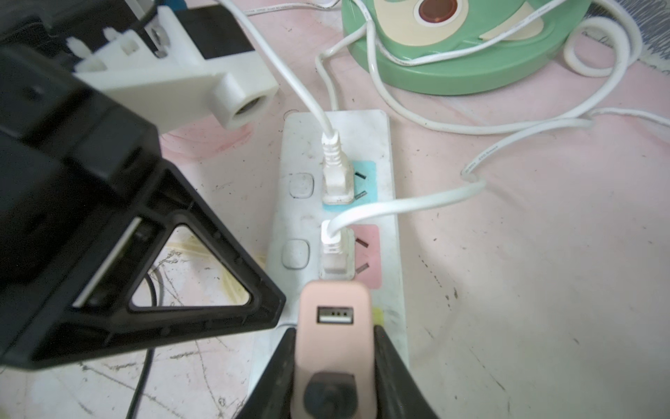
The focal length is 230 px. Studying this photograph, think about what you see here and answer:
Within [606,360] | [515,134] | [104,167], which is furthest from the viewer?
[515,134]

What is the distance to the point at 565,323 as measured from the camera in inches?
5.39

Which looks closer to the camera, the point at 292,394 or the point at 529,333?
the point at 292,394

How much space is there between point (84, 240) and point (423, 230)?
16.8 cm

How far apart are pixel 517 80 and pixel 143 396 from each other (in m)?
0.339

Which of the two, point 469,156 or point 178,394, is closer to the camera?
point 178,394

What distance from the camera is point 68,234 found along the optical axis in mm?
68

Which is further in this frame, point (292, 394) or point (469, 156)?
point (469, 156)

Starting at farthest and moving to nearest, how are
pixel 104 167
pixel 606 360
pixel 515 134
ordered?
pixel 515 134, pixel 606 360, pixel 104 167

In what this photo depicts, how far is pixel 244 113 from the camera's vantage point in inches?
4.92

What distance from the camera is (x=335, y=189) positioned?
0.140 metres

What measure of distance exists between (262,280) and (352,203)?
6.9 cm

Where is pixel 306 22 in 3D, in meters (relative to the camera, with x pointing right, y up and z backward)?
(-0.029, 0.197, -0.270)

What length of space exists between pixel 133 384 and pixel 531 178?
0.296 metres

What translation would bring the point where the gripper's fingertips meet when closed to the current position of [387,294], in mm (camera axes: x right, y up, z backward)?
(30, 7, -31)

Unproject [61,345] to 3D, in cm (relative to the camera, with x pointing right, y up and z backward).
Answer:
(-7.8, -3.7, -6.8)

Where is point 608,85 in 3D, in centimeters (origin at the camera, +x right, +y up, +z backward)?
(21.1, 8.6, -17.8)

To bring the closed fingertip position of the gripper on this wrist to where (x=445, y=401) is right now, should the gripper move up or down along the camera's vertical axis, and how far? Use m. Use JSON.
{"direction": "down", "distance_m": 0.048}

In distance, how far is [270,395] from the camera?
0.062 meters

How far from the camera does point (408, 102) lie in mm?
210

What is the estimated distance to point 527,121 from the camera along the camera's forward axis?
18.6cm

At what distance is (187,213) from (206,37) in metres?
0.078

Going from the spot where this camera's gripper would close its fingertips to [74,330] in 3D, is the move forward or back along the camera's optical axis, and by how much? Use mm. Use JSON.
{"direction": "back", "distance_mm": 25}

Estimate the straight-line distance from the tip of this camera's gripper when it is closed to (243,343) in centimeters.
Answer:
8.2

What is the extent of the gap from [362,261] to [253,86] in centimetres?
10.2

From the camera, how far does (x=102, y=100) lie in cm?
6.6

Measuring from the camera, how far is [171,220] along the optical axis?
91 mm
